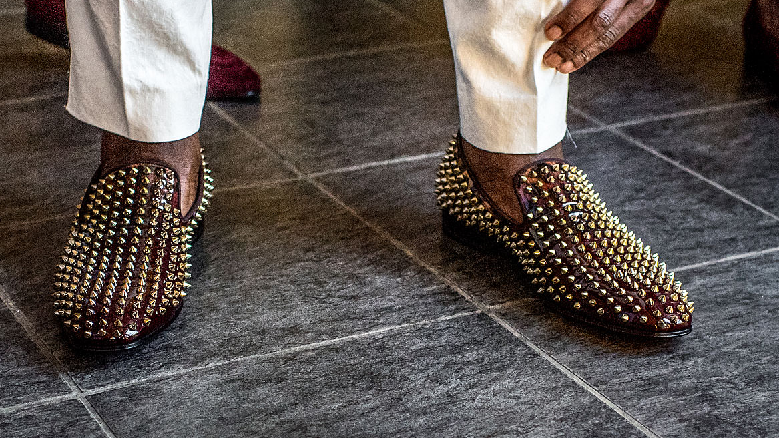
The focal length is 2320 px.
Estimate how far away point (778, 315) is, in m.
1.746
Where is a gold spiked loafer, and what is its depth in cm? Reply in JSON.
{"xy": [569, 246], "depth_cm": 173.0}
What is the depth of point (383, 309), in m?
1.746
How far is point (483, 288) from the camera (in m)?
1.785
